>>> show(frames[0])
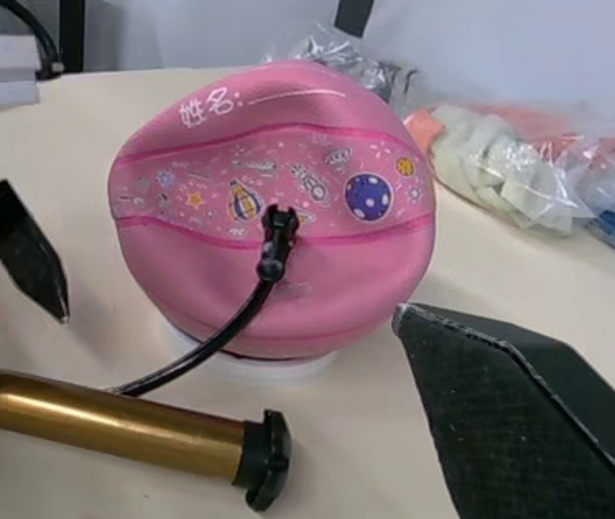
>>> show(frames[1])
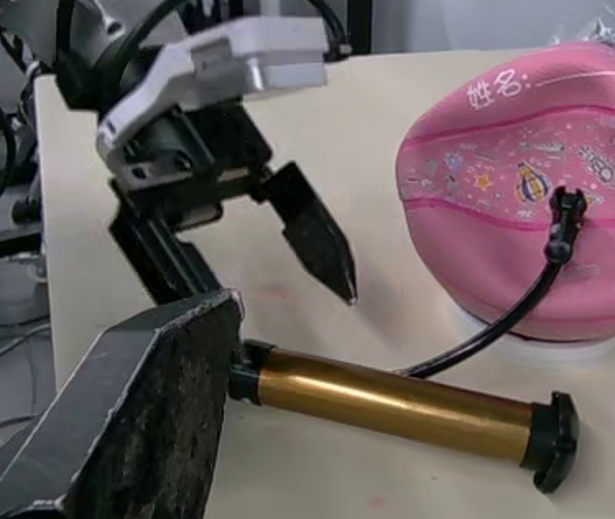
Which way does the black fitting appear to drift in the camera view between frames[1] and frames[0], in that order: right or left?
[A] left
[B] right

A

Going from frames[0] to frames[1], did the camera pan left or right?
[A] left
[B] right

A

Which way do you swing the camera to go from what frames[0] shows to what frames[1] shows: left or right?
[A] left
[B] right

A

